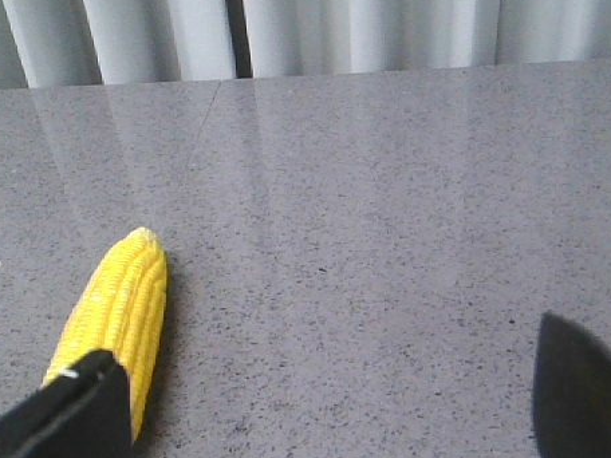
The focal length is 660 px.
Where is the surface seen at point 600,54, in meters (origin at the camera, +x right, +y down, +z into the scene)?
(0.336, -0.199, 0.742)

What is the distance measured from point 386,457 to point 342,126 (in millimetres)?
370

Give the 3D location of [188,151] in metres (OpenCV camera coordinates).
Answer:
(-0.107, -0.071, 0.605)

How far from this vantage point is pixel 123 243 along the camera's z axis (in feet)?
1.366

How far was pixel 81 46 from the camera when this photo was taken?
77.1cm

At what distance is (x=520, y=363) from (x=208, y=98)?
1.512 feet

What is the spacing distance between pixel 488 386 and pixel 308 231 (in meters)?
0.183

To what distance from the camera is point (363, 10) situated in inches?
27.82

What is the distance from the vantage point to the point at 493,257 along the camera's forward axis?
0.441 metres

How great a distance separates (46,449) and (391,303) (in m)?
0.336

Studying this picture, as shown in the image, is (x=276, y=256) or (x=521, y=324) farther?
(x=276, y=256)

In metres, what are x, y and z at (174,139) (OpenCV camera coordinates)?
(-0.124, -0.085, 0.628)

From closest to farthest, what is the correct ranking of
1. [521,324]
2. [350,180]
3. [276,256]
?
[521,324] < [276,256] < [350,180]

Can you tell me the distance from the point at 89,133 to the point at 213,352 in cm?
35.0

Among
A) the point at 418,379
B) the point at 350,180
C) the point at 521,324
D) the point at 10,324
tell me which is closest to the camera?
the point at 418,379

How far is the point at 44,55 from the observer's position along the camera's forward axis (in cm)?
75.4

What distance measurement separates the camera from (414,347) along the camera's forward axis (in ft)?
1.241

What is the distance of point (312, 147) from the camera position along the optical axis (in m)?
0.595

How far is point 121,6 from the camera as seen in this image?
0.727 metres

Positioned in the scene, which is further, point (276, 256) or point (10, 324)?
point (276, 256)

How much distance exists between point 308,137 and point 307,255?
0.186 metres

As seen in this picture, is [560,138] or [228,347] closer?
[228,347]

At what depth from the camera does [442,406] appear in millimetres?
342
